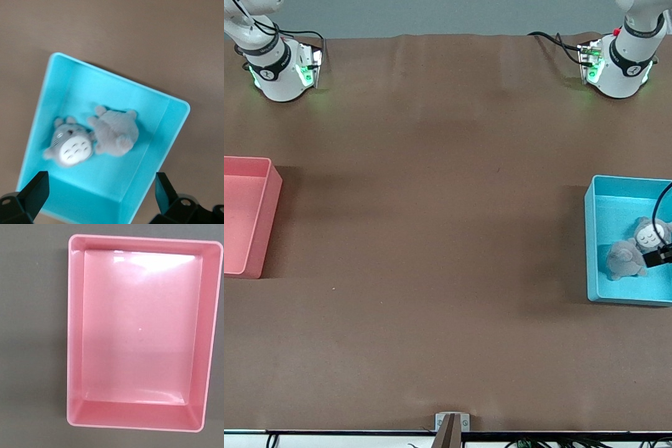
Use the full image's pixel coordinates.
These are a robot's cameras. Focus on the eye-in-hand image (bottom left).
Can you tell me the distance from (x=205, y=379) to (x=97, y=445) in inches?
10.91

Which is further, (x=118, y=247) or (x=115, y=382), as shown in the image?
(x=115, y=382)

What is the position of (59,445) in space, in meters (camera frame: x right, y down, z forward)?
(-0.114, 0.237, 0.697)

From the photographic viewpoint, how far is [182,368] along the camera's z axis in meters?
0.647

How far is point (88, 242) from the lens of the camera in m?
0.562

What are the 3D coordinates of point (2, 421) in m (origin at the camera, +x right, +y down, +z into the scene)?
(-0.231, 0.182, 0.696)

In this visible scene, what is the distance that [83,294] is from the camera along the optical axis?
2.086 ft

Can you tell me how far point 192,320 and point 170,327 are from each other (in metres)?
0.046

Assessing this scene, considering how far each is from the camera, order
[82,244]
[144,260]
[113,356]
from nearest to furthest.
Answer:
[82,244]
[144,260]
[113,356]

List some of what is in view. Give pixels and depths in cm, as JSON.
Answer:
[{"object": "pink bin", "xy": [76, 332], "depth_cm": 60.2}]

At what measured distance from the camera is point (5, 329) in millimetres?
658

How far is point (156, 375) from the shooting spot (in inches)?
25.78

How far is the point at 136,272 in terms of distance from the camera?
62.0 cm

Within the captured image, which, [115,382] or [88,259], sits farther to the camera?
[115,382]

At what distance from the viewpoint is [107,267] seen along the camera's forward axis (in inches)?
24.51

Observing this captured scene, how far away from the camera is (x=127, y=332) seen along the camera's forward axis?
643 millimetres

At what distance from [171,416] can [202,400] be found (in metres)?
0.073

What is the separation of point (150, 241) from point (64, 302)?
20.8 cm
